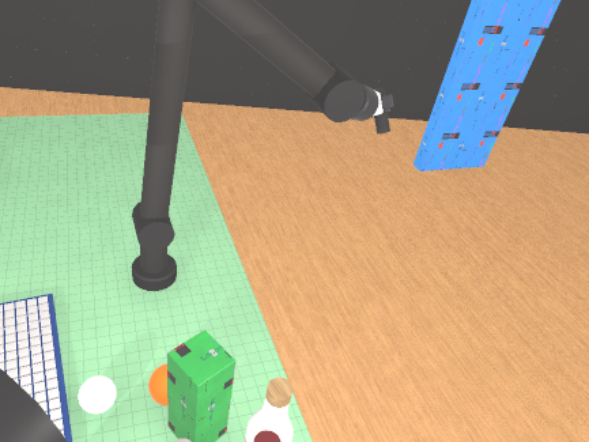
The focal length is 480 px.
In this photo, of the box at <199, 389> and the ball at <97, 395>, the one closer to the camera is the box.
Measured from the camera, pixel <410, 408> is 191.2 cm away.
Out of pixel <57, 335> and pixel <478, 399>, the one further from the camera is pixel <478, 399>.
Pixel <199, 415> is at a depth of 64.2 cm.
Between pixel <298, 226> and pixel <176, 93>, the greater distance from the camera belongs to pixel <298, 226>.
